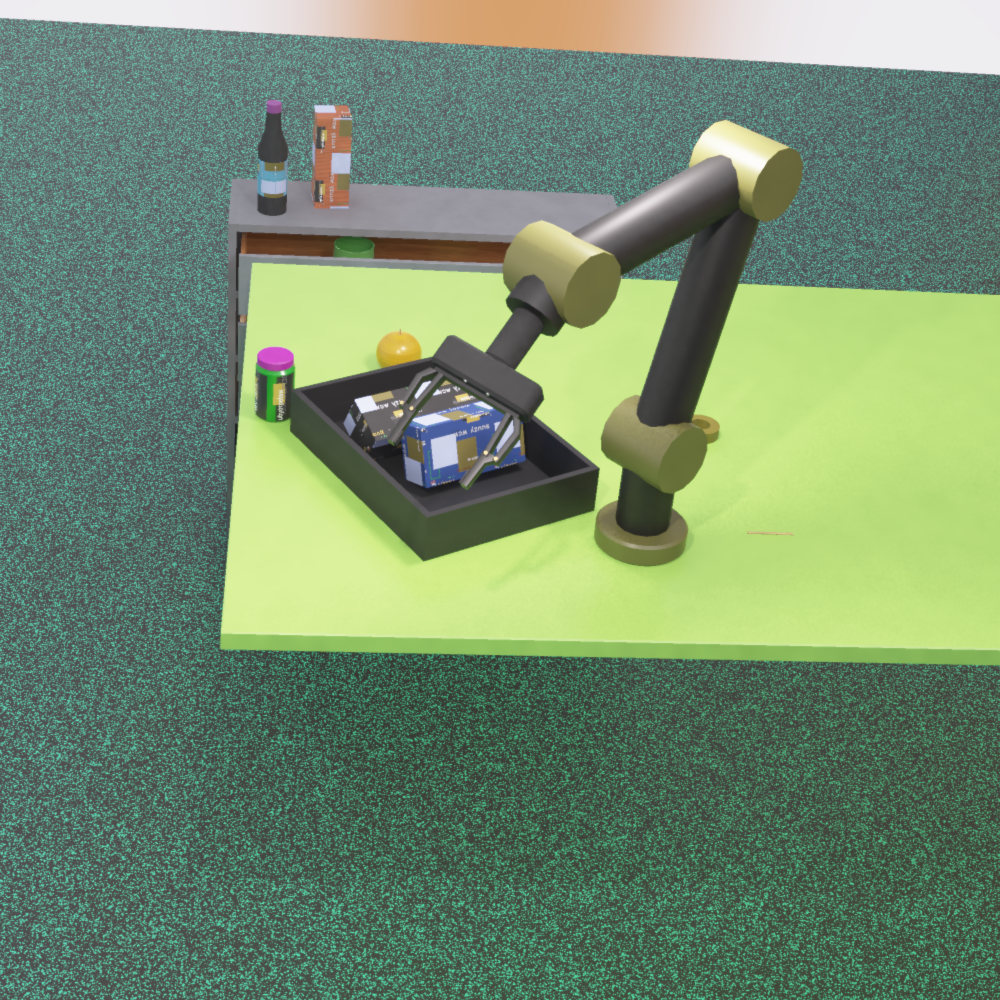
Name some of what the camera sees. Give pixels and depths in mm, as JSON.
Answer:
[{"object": "box", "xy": [453, 443], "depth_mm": 2747}]

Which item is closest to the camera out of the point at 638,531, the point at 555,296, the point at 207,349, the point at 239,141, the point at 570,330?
the point at 555,296

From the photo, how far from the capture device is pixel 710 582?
8.624 ft

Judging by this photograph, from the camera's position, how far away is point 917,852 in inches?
135.90

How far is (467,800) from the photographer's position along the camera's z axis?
346.8 centimetres

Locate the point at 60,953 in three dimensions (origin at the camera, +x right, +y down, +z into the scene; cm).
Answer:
(-73.0, 75.4, 306.7)

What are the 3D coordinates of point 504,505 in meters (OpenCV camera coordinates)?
(0.006, 0.008, 2.648)

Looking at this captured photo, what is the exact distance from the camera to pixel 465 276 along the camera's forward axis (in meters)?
3.403

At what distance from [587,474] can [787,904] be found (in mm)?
1040

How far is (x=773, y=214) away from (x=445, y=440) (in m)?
0.600

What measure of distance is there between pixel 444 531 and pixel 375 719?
3.684 feet

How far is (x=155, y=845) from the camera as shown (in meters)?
3.299

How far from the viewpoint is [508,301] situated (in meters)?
2.336

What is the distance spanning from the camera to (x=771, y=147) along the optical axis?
241.1 centimetres

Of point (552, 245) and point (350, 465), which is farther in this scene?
point (350, 465)

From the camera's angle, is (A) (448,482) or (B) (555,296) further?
(A) (448,482)

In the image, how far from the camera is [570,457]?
2.764 metres

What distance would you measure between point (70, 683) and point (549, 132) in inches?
131.46
